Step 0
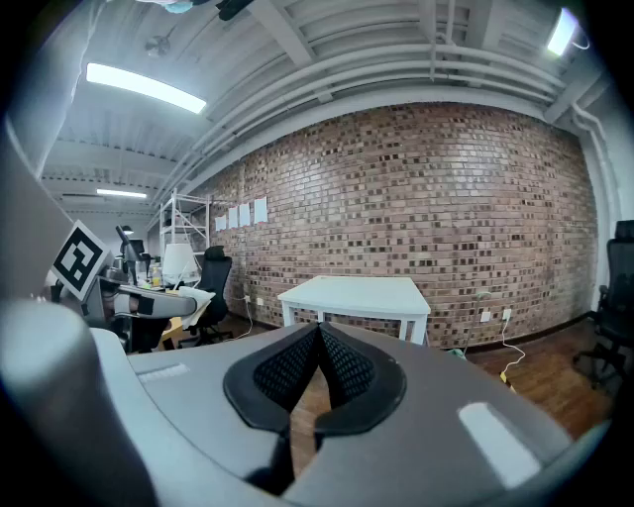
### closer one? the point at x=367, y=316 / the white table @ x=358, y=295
point at x=367, y=316

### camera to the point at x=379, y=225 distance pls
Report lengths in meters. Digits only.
1.173

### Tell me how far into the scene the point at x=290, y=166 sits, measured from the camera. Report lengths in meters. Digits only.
1.508

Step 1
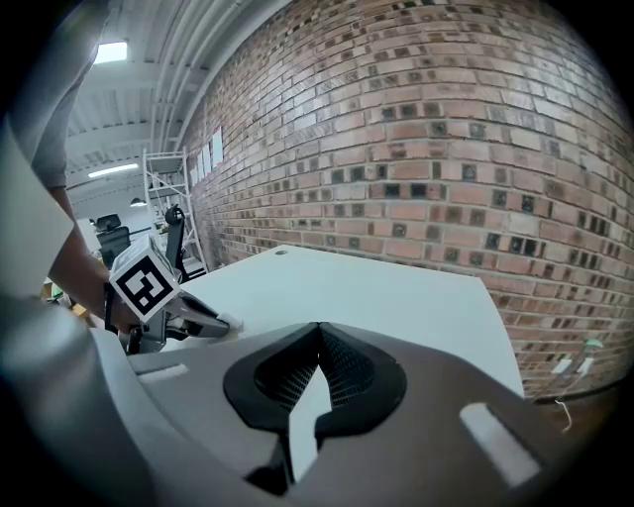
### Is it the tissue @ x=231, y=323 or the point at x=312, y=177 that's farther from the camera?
point at x=312, y=177

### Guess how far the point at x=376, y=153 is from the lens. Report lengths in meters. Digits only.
0.396

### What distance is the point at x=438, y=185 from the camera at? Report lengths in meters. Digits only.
0.329

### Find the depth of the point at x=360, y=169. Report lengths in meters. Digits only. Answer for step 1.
0.442

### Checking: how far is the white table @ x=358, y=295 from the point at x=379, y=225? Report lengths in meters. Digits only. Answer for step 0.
0.661

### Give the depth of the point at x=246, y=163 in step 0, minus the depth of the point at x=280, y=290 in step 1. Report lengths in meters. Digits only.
1.457

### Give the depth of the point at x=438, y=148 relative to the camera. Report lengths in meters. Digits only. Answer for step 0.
0.917

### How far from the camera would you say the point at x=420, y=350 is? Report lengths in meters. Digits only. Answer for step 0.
0.063

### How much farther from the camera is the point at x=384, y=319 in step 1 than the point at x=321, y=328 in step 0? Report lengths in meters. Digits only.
0.145

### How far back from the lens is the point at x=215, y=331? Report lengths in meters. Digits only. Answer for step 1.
0.193

